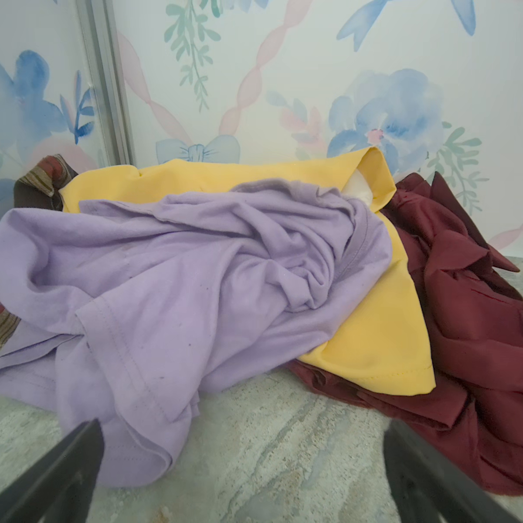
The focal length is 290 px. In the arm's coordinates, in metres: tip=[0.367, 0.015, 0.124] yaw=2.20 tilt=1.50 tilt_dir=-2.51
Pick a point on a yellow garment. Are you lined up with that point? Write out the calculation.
Yellow garment: at (375, 353)
Spot straight below the gripper: below the picture
Gap right in the picture ≈ 0.099 m
Gap up in the picture ≈ 0.096 m
Picture right, in the arm's axes = (cos(yaw), sin(yaw)) = (cos(2.20), sin(2.20)) = (-0.589, 0.808)
Picture up, in the arm's axes = (-sin(yaw), cos(yaw)) = (-0.808, -0.589)
Move = gap right · picture right + gap up · picture up = 0.099 · (-0.589, 0.808) + 0.096 · (-0.808, -0.589) = (-0.136, 0.023) m
Target = tip + move = (0.367, 0.015) + (-0.136, 0.023) = (0.231, 0.038) m
Distance to move = √((-0.136)² + 0.023²) = 0.138 m
Lined up (within 0.02 m)? 0.138 ≥ 0.02, so no
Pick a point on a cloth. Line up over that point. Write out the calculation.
Cloth: at (166, 298)
Spot straight below the gripper: below the picture
Gap right in the picture ≈ -0.053 m
Gap up in the picture ≈ 0.116 m
Picture right, in the arm's axes = (cos(yaw), sin(yaw)) = (cos(2.20), sin(2.20)) = (-0.589, 0.808)
Picture up, in the arm's axes = (-sin(yaw), cos(yaw)) = (-0.808, -0.589)
Move = gap right · picture right + gap up · picture up = -0.053 · (-0.589, 0.808) + 0.116 · (-0.808, -0.589) = (-0.063, -0.111) m
Target = tip + move = (0.367, 0.015) + (-0.063, -0.111) = (0.304, -0.096) m
Distance to move = √((-0.063)² + (-0.111)²) = 0.128 m
Already lined up (within 0.02 m)? 0.128 ≥ 0.02, so no
